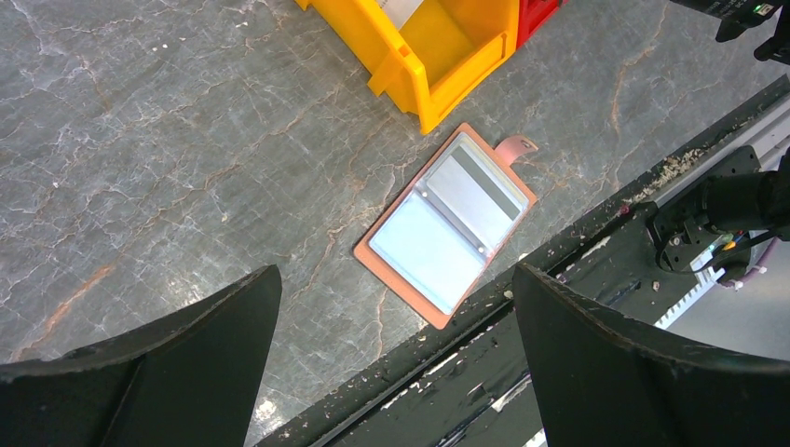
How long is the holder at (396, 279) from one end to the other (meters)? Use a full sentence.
Along its longest axis, the holder at (396, 279) measures 0.178 meters.
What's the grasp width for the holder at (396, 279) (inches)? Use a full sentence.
From the image, the width of the holder at (396, 279) is estimated at 4.0 inches.
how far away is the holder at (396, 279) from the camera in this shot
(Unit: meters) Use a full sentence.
The holder at (396, 279) has a depth from the camera of 0.337 meters.
